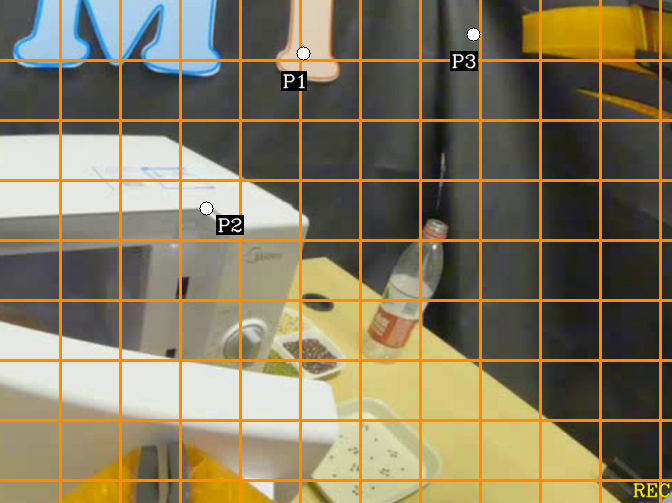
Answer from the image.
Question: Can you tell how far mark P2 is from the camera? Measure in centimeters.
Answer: The camera is 31.8 centimeters from mark P2.

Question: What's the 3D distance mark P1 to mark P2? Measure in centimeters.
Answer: About 68.5 centimeters, straight-line.

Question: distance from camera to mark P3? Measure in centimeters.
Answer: It's roughly 99.3 centimeters from the lens.

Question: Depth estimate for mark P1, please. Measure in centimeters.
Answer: About 85.3 centimeters from the camera.

